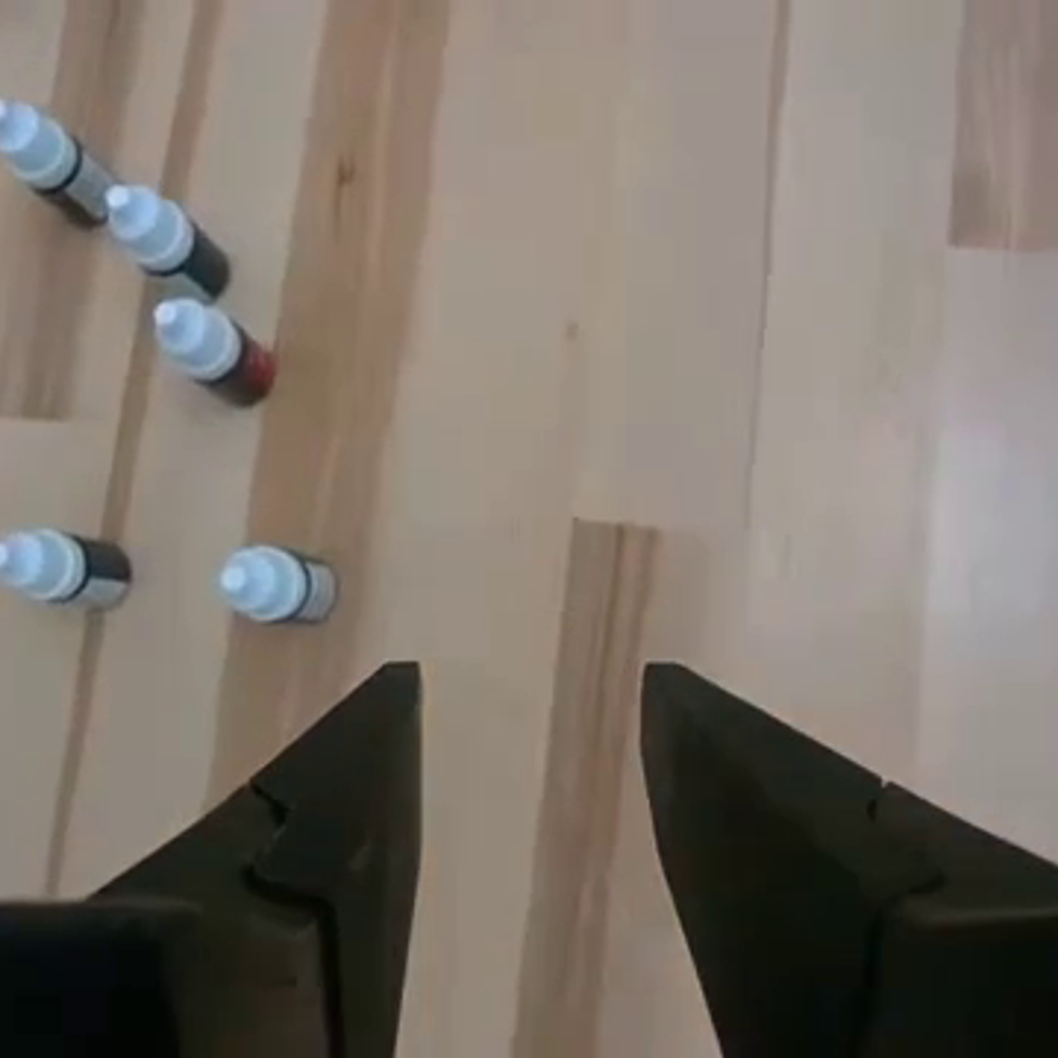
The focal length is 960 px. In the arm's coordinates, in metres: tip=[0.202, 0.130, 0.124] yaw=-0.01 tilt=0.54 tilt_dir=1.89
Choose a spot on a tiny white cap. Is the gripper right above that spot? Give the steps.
Tiny white cap: pixel (198, 339)
Where the gripper would land: (585, 688)
Gap right in the picture ≈ -0.090 m
Gap up in the picture ≈ 0.084 m
Picture right, in the arm's axes = (cos(yaw), sin(yaw)) = (cos(-0.01), sin(-0.01)) = (1.000, -0.010)
Picture up, in the arm's axes = (-sin(yaw), cos(yaw)) = (0.010, 1.000)
Move = gap right * picture right + gap up * picture up = -0.090 * (1.000, -0.010) + 0.084 * (0.010, 1.000) = (-0.089, 0.085) m
Target = tip + move = (0.202, 0.130) + (-0.089, 0.085) = (0.113, 0.215) m
Distance to move = sqrt((-0.089)^2 + 0.085^2) = 0.123 m
Lined up (within 0.02 m)? 0.123 >= 0.02, so no
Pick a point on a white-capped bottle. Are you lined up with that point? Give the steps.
White-capped bottle: pixel (69, 571)
Where the gripper would land: (585, 688)
Gap right in the picture ≈ -0.128 m
Gap up in the picture ≈ 0.029 m
Picture right, in the arm's axes = (cos(yaw), sin(yaw)) = (cos(-0.01), sin(-0.01)) = (1.000, -0.010)
Picture up, in the arm's axes = (-sin(yaw), cos(yaw)) = (0.010, 1.000)
Move = gap right * picture right + gap up * picture up = -0.128 * (1.000, -0.010) + 0.029 * (0.010, 1.000) = (-0.128, 0.030) m
Target = tip + move = (0.202, 0.130) + (-0.128, 0.030) = (0.074, 0.160) m
Distance to move = sqrt((-0.128)^2 + 0.030^2) = 0.131 m
Lined up (within 0.02 m)? 0.131 >= 0.02, so no
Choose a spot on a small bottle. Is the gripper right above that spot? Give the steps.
Small bottle: pixel (277, 586)
Where the gripper would land: (585, 688)
Gap right in the picture ≈ -0.069 m
Gap up in the picture ≈ 0.023 m
Picture right, in the arm's axes = (cos(yaw), sin(yaw)) = (cos(-0.01), sin(-0.01)) = (1.000, -0.010)
Picture up, in the arm's axes = (-sin(yaw), cos(yaw)) = (0.010, 1.000)
Move = gap right * picture right + gap up * picture up = -0.069 * (1.000, -0.010) + 0.023 * (0.010, 1.000) = (-0.069, 0.024) m
Target = tip + move = (0.202, 0.130) + (-0.069, 0.024) = (0.133, 0.154) m
Distance to move = sqrt((-0.069)^2 + 0.024^2) = 0.073 m
Lined up (within 0.02 m)? 0.073 >= 0.02, so no
